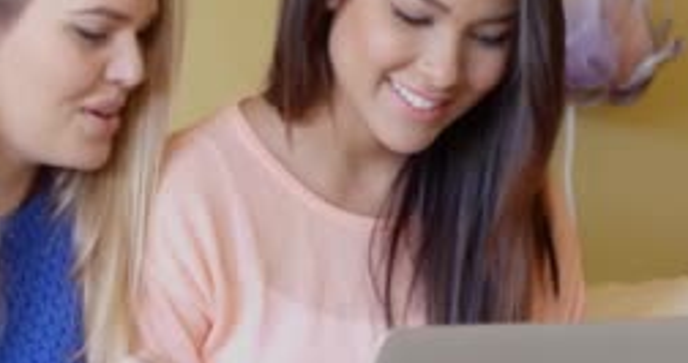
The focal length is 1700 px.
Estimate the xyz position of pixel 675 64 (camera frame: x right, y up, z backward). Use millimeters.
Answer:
(459, 162, -2395)

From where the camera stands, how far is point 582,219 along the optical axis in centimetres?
229

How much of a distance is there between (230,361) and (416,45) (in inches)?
10.8

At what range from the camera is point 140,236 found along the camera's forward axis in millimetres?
1252

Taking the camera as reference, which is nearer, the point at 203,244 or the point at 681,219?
the point at 203,244

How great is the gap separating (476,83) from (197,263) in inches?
9.9

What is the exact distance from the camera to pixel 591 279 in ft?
7.64

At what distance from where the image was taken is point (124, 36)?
3.90 feet

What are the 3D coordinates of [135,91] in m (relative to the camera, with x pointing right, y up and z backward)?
(-0.15, 0.07, -1.24)

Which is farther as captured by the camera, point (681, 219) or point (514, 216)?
point (681, 219)

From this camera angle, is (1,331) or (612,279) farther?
(612,279)

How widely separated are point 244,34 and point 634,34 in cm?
56

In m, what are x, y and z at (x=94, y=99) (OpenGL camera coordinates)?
(-0.17, 0.06, -1.18)

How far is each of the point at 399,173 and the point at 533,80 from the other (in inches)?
5.7

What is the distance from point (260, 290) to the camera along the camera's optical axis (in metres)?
1.28

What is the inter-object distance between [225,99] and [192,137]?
539 millimetres

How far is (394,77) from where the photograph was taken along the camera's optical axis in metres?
1.29

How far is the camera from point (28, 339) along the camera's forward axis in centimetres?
120

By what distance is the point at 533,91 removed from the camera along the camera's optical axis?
131 cm

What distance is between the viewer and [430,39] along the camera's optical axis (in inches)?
50.3

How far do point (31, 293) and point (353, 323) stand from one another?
251 millimetres
